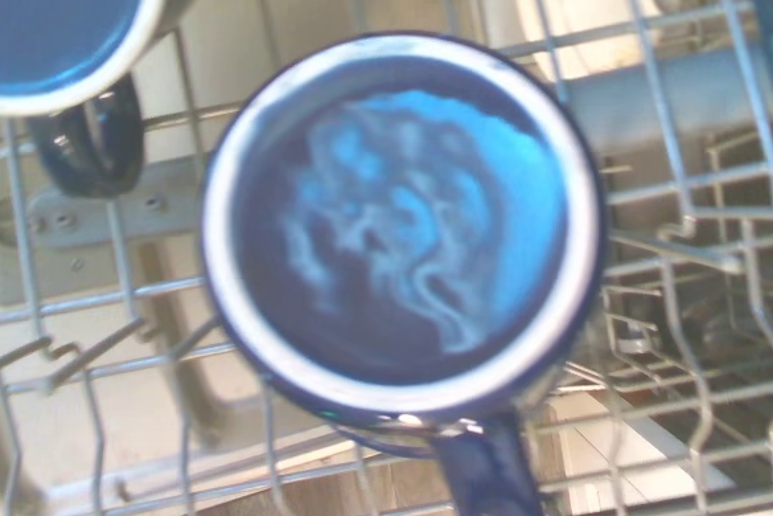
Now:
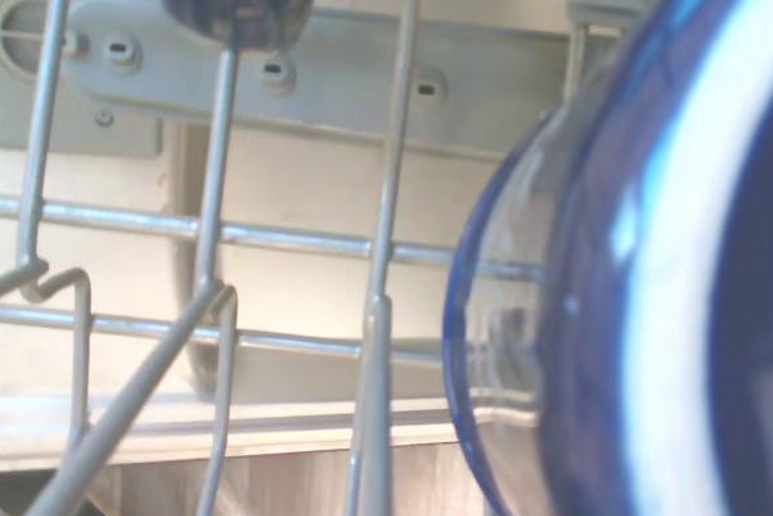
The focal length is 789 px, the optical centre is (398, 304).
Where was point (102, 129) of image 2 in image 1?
[77, 272]
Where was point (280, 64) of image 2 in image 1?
[154, 198]
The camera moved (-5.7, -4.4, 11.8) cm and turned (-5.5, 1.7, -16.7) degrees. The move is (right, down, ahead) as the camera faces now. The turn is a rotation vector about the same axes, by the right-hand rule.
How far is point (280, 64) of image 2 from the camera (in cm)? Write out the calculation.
Match in image 1: (154, 198)
Lens distortion: small
With the camera's turn undone = (154, 198) rotated by (5.5, -1.7, 16.7) degrees = (176, 48)
Disparity in x = 176 - 280 = -104 px
Pixels from centre = 176 - 398 = -222 px
Depth = (focal length · move right - pixels from centre · move ahead) / disparity = (789 · (-5.7) - (-222) · 11.8) / (-104) = (-4497.3 - (-2619.6)) / (-104) = -1877.7 / (-104) = 18.1 cm
